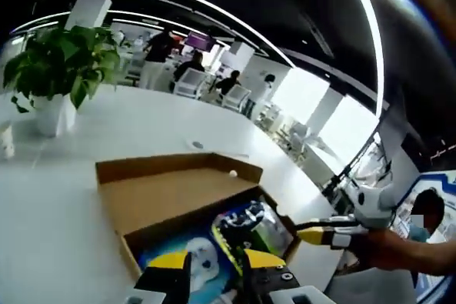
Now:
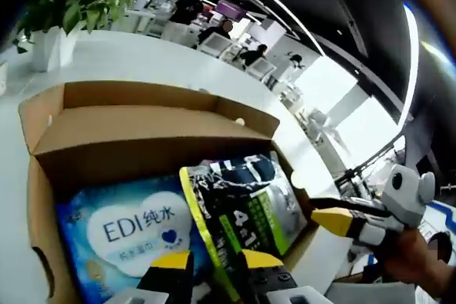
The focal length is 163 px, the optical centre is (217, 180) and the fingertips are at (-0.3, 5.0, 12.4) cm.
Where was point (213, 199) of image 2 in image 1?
[231, 238]
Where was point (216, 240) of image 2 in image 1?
[237, 260]
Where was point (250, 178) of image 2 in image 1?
[249, 219]
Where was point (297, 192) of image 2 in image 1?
[283, 219]
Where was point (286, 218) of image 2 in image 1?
[276, 239]
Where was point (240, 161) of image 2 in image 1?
[240, 210]
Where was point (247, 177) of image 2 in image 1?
[247, 219]
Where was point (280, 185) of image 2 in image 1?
[269, 217]
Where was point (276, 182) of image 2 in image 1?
[266, 216]
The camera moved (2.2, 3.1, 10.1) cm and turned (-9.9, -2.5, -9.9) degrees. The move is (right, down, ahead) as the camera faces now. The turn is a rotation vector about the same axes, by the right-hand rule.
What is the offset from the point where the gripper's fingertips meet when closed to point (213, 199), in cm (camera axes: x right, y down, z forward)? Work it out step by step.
In image 1: (231, 238)
Lens distortion: small
Corrected for the turn = (231, 238) rotated by (9.9, 2.5, 9.9) degrees = (230, 210)
Shift in x = 230 - 213 = 17 px
Pixels from centre = 230 - 217 = 13 px
Depth = (focal length · move right - pixels from centre · move ahead) / shift = (163 · 2.2 - 13 · 10.1) / 17 = (358.6 - 131.3) / 17 = 227.3 / 17 = 13.4 cm
Right of the camera = (x - centre x) · depth / focal length = (213 - 217) · 13.4 / 163 = -0.3 cm
Down from the camera = (y - centre y) · depth / focal length = (199 - 180) · 13.4 / 163 = 1.6 cm
Offset = (right, down, depth) - fingertips = (-0.3, 1.6, 13.4) - (-0.3, 5.0, 12.4) = (0.0, -3.4, 1.0) cm
Would closing now pinch that exact spot? no
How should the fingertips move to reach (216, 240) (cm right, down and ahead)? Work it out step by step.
In image 1: (237, 260)
Lens distortion: small
Corrected for the turn = (237, 260) rotated by (9.9, 2.5, 9.9) degrees = (232, 230)
Shift in x = 232 - 216 = 16 px
Pixels from centre = 232 - 217 = 15 px
Depth = (focal length · move right - pixels from centre · move ahead) / shift = (163 · 2.2 - 15 · 10.1) / 16 = (358.6 - 151.5) / 16 = 207.1 / 16 = 12.9 cm
Right of the camera ≈ -0.1 cm
Down from the camera ≈ 5.0 cm
Offset = (right, down, depth) - fingertips = (-0.1, 5.0, 12.9) - (-0.3, 5.0, 12.4) = (0.2, 0.0, 0.5) cm
Would closing now pinch that exact spot? yes
